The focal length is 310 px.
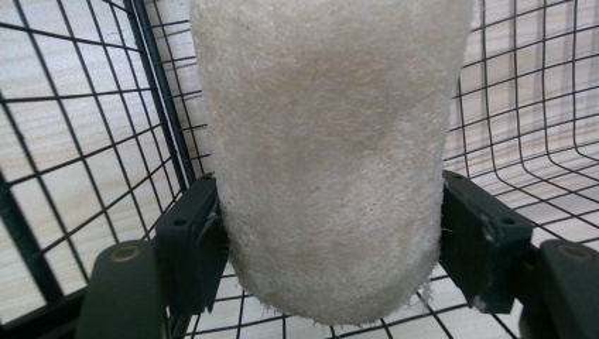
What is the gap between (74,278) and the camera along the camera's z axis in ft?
0.464

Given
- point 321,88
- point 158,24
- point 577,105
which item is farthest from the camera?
point 577,105

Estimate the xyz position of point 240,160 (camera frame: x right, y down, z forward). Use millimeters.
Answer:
(-12, -2, 60)

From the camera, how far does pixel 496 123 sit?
0.461 ft

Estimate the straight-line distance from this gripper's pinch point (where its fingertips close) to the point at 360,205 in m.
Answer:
0.057

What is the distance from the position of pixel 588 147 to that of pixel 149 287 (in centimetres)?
19.5

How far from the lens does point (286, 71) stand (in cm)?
4.9

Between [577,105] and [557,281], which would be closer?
[557,281]

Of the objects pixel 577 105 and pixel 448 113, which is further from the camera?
pixel 577 105

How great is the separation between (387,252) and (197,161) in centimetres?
9.6

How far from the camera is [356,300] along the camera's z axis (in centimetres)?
6.0

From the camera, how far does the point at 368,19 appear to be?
46mm

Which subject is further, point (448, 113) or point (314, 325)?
point (314, 325)

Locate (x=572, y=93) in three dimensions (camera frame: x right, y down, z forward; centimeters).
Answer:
(12.5, -3.5, 13.9)

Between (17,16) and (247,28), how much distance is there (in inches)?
4.63

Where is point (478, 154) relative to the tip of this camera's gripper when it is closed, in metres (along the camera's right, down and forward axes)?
(0.075, -0.015, 0.030)

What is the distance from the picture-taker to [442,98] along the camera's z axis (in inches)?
2.15

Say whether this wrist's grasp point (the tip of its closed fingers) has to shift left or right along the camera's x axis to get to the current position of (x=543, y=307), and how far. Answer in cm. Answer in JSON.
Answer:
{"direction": "right", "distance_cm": 3.5}

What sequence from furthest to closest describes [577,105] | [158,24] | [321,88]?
[577,105] → [158,24] → [321,88]

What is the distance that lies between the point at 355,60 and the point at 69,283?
165mm

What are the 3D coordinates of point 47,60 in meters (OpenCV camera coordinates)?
(-0.096, -0.042, 0.116)

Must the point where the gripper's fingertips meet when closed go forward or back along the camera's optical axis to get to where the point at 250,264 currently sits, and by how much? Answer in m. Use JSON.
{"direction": "back", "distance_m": 0.045}

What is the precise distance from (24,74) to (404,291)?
152 mm

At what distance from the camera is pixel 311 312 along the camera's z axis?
6.2 centimetres

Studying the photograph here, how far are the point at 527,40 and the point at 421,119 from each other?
12.0 centimetres

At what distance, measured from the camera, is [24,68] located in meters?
0.116

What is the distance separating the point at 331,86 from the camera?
49mm
